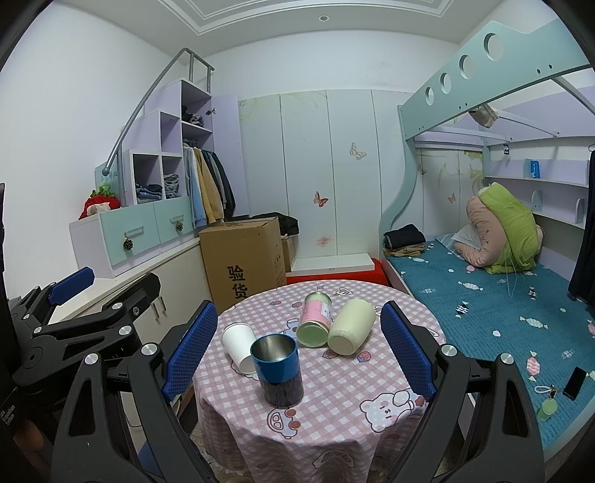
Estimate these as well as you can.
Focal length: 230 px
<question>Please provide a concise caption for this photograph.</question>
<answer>A robotic gripper with blue pads approaches a round table in a pastel-coloured bedroom.</answer>
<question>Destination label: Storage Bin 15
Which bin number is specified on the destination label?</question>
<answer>Bin 15</answer>
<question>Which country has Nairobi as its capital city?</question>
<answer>Kenya</answer>
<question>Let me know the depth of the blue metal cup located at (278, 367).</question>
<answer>26.8 cm</answer>
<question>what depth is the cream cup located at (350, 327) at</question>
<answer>39.3 cm</answer>
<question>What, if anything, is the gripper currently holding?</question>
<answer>Nothing</answer>
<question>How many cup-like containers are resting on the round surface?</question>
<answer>Four</answer>
